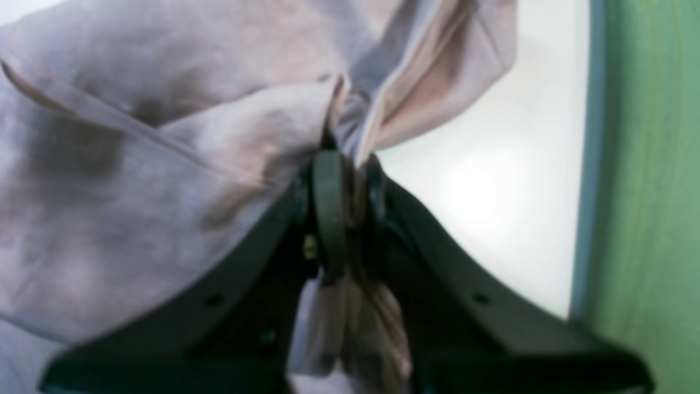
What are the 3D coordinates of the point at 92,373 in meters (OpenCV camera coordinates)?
(-0.034, 0.023, 0.039)

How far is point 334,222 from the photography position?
0.094 m

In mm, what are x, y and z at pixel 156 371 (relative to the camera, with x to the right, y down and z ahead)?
(-25, 22, 38)

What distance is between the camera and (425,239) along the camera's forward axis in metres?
0.075

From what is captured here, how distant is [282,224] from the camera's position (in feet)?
0.276

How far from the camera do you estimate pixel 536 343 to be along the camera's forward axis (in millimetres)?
48

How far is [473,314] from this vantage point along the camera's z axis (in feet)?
0.174

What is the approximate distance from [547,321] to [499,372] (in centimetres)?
2.3

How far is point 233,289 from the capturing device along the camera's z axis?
6.1 cm

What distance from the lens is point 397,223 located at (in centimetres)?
8.3

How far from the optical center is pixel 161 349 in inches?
1.82

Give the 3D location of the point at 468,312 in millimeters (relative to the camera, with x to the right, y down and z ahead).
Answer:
(21, 21, 54)

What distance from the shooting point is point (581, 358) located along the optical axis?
40mm
